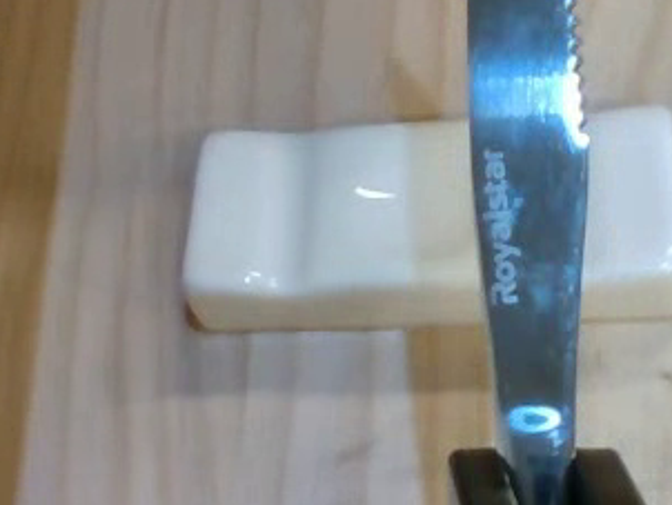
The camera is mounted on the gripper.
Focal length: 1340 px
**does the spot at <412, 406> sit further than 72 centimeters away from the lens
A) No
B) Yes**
A

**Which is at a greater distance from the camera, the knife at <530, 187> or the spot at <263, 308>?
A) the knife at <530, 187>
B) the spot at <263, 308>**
B

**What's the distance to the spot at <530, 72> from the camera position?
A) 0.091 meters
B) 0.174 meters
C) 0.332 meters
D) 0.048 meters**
B

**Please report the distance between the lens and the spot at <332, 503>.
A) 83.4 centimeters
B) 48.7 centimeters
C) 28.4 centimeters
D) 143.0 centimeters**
C

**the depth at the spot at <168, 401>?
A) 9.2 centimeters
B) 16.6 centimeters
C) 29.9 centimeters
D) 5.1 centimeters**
C

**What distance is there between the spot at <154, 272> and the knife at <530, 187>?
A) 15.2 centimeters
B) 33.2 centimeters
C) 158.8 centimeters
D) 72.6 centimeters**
A

